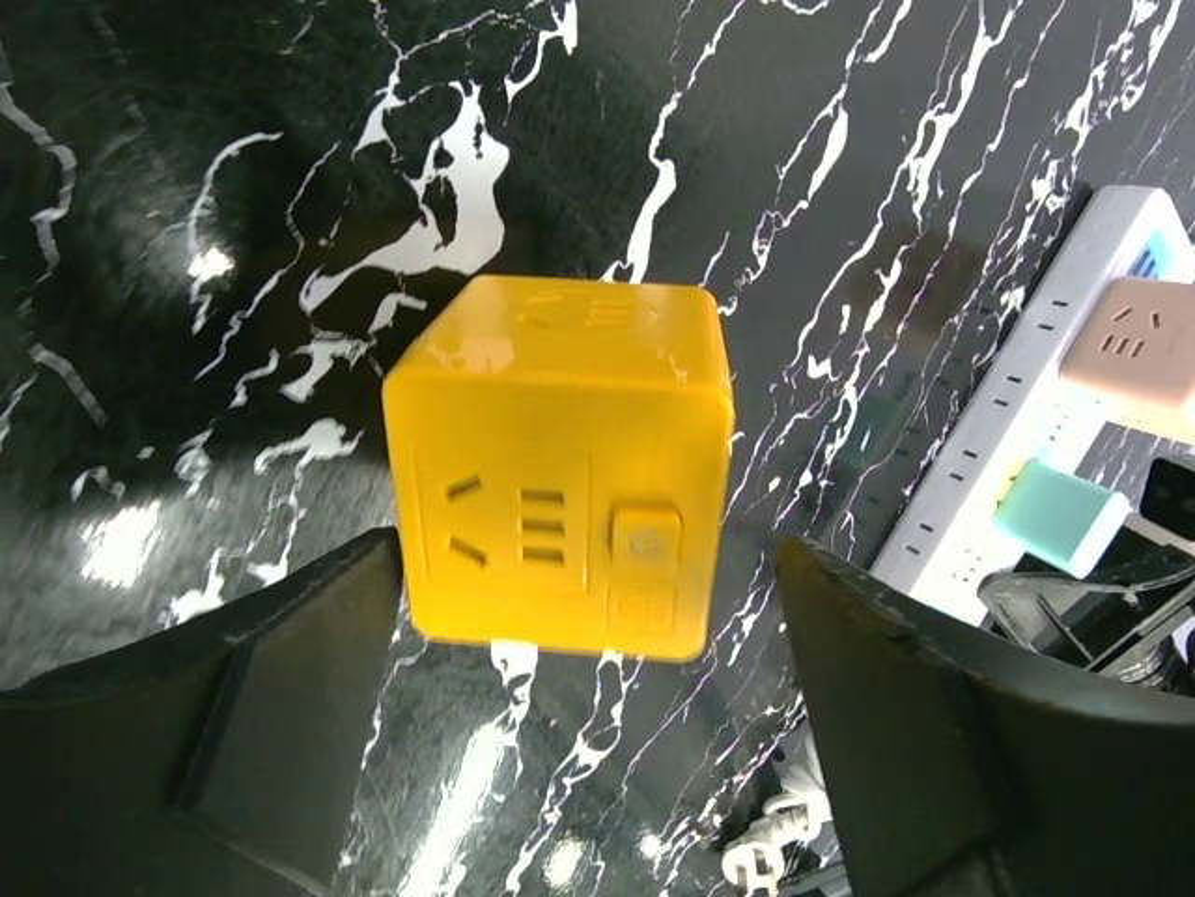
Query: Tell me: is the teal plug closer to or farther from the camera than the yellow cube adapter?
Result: farther
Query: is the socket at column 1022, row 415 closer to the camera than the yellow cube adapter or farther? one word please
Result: farther
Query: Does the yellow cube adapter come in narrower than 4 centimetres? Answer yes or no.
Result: No
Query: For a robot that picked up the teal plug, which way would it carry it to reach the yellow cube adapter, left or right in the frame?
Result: left
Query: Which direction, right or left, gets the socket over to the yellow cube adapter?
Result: left
